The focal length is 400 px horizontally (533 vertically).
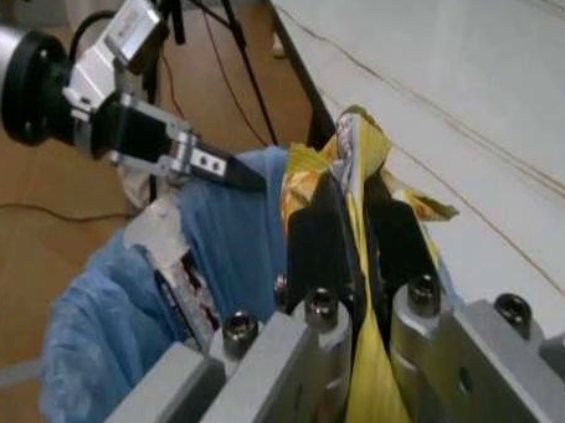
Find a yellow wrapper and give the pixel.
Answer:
(354, 156)

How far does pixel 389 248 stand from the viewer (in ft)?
0.351

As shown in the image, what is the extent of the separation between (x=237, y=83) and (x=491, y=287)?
6.408ft

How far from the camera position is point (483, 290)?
267 mm

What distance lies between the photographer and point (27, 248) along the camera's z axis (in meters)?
1.398

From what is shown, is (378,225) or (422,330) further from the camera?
(378,225)

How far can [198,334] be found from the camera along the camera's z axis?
303mm

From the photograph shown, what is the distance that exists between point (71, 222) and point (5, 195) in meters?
0.323

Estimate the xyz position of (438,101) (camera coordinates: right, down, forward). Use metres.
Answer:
(0.170, -0.090, 0.423)

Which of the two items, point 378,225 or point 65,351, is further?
point 65,351

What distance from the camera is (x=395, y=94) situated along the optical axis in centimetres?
43.3

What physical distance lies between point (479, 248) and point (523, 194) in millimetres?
74

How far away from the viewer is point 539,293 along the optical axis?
0.864ft

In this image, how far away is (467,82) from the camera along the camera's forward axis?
44.5 cm

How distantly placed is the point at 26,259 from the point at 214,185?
51.68 inches

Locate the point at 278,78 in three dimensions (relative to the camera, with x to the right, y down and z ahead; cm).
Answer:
(-1.6, -52.9, 210.4)

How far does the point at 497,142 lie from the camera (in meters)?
0.371

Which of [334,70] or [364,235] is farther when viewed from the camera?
[334,70]
